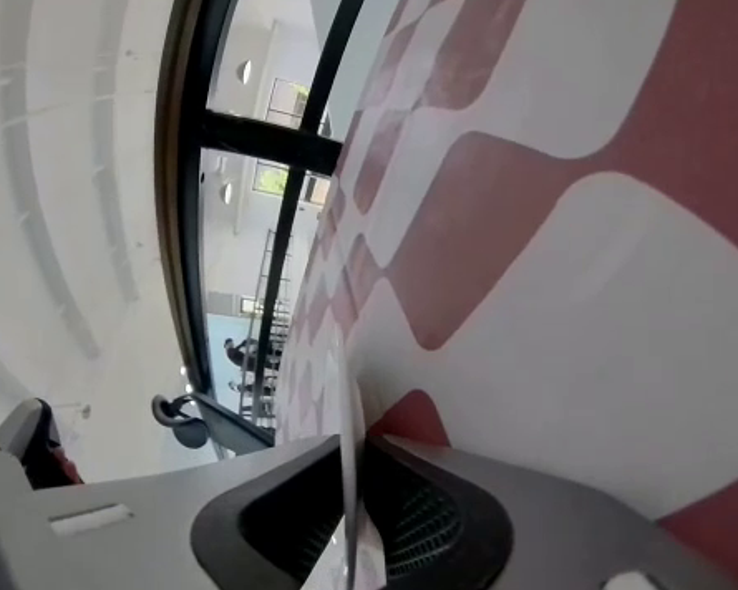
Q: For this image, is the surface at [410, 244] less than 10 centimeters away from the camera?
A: No
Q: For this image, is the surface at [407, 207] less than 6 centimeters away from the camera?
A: No
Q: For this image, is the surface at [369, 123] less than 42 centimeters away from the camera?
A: Yes
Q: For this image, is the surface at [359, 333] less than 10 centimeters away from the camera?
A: No
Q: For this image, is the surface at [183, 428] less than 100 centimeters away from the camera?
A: Yes
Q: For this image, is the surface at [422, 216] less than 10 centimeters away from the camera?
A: No
